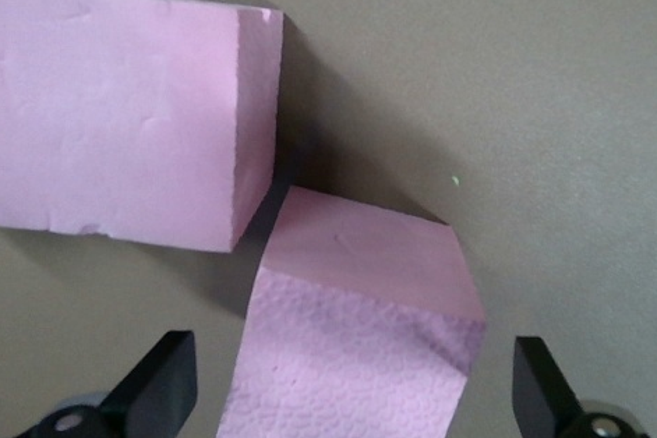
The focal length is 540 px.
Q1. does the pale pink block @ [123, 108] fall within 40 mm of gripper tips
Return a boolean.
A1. False

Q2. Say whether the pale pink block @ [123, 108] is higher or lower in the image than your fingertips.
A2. Higher

